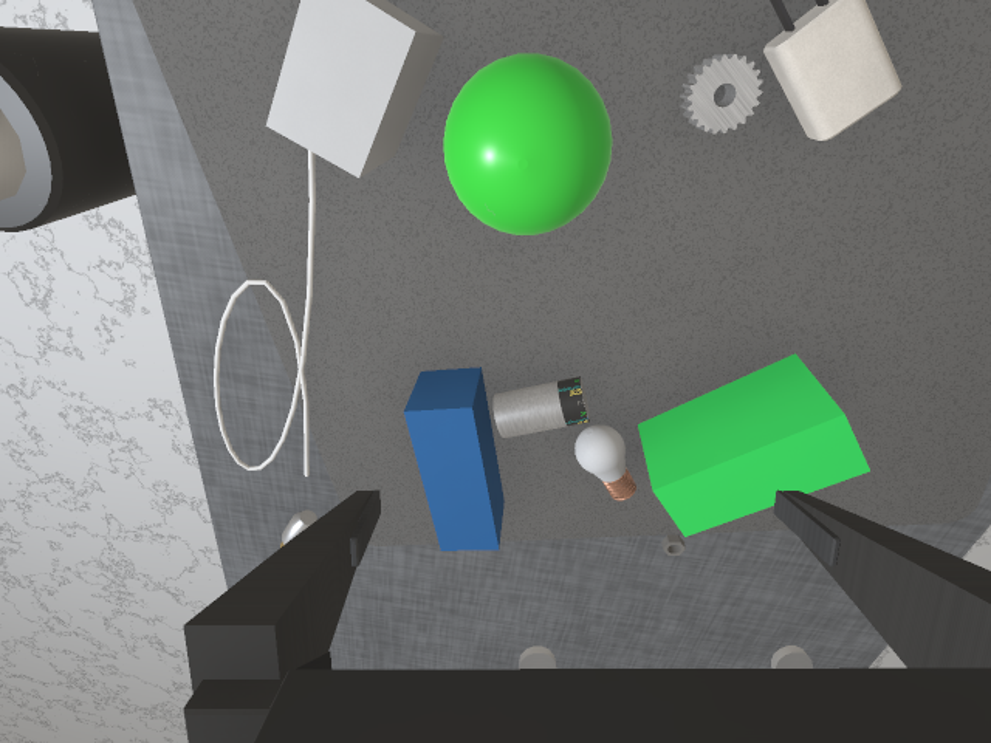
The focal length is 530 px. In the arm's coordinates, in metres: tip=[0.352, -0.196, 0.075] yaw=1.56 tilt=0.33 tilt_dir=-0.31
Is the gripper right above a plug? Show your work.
Plug: pixel (832, 65)
Spot straight below the gripper: (566, 283)
Error right in the picture ≈ 0.091 m
Error up in the picture ≈ 0.099 m
Picture right, in the arm's axes = (cos(yaw), sin(yaw)) = (cos(1.56), sin(1.56)) = (0.011, 1.000)
Picture up, in the arm's axes = (-sin(yaw), cos(yaw)) = (-1.000, 0.011)
Move = error right × picture right + error up × picture up = 0.091 × (0.011, 1.000) + 0.099 × (-1.000, 0.011) = (-0.098, 0.092) m
Goal = tip + move = (0.352, -0.196) + (-0.098, 0.092) = (0.254, -0.104) m
Length of the move = √((-0.098)² + 0.092²) = 0.134 m
Lined up (within 0.02 m)? 0.134 ≥ 0.02, so no
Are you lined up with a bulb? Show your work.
Bulb: pixel (606, 458)
Spot straight below the gripper: (566, 283)
Error right in the picture ≈ 0.028 m
Error up in the picture ≈ -0.092 m
Picture right, in the arm's axes = (cos(yaw), sin(yaw)) = (cos(1.56), sin(1.56)) = (0.011, 1.000)
Picture up, in the arm's axes = (-sin(yaw), cos(yaw)) = (-1.000, 0.011)
Move = error right × picture right + error up × picture up = 0.028 × (0.011, 1.000) + (-0.092) × (-1.000, 0.011) = (0.092, 0.027) m
Goal = tip + move = (0.352, -0.196) + (0.092, 0.027) = (0.444, -0.169) m
Length of the move = √(0.092² + 0.027²) = 0.096 m
Lined up (within 0.02 m)? 0.096 ≥ 0.02, so no
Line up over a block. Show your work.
Block: pixel (457, 457)
Spot straight below the gripper: (566, 283)
Error right in the picture ≈ -0.053 m
Error up in the picture ≈ -0.087 m
Picture right, in the arm's axes = (cos(yaw), sin(yaw)) = (cos(1.56), sin(1.56)) = (0.011, 1.000)
Picture up, in the arm's axes = (-sin(yaw), cos(yaw)) = (-1.000, 0.011)
Move = error right × picture right + error up × picture up = -0.053 × (0.011, 1.000) + (-0.087) × (-1.000, 0.011) = (0.086, -0.054) m
Goal = tip + move = (0.352, -0.196) + (0.086, -0.054) = (0.438, -0.250) m
Length of the move = √(0.086² + (-0.054)²) = 0.102 m
Lined up before moving (within 0.02 m)? 0.102 ≥ 0.02, so no
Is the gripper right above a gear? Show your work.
Gear: pixel (734, 93)
Spot straight below the gripper: (566, 283)
Error right in the picture ≈ 0.059 m
Error up in the picture ≈ 0.089 m
Picture right, in the arm's axes = (cos(yaw), sin(yaw)) = (cos(1.56), sin(1.56)) = (0.011, 1.000)
Picture up, in the arm's axes = (-sin(yaw), cos(yaw)) = (-1.000, 0.011)
Move = error right × picture right + error up × picture up = 0.059 × (0.011, 1.000) + 0.089 × (-1.000, 0.011) = (-0.088, 0.060) m
Goal = tip + move = (0.352, -0.196) + (-0.088, 0.060) = (0.264, -0.136) m
Length of the move = √((-0.088)² + 0.060²) = 0.107 m
Lined up (within 0.02 m)? 0.107 ≥ 0.02, so no
